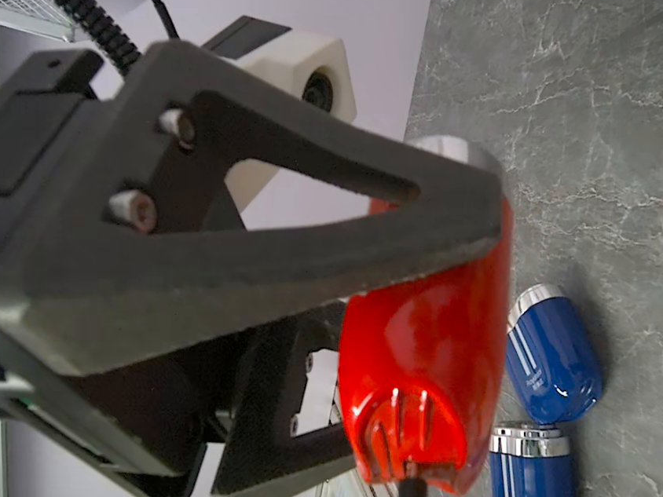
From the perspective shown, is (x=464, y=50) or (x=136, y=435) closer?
(x=136, y=435)

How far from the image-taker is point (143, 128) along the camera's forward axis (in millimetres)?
103

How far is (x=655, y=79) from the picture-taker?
260 millimetres

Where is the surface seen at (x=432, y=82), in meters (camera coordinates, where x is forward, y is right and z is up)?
(0.515, 0.100, 0.148)

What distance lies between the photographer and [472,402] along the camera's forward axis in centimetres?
9.4

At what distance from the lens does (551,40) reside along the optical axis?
346 mm

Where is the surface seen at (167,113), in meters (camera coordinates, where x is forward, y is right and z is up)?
(0.106, -0.030, 0.023)

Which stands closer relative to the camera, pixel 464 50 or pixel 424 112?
pixel 464 50

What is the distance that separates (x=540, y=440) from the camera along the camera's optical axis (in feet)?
0.910

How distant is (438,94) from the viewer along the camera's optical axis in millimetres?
499

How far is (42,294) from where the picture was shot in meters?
0.085

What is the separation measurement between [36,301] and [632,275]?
26.8 cm

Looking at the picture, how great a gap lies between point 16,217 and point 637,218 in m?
0.270

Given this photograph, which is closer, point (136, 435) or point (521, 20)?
point (136, 435)

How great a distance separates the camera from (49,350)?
90 millimetres

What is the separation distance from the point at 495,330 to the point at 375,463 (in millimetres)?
33

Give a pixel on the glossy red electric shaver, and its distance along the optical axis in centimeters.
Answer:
[421, 344], 9.5 centimeters

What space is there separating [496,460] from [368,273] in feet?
0.843
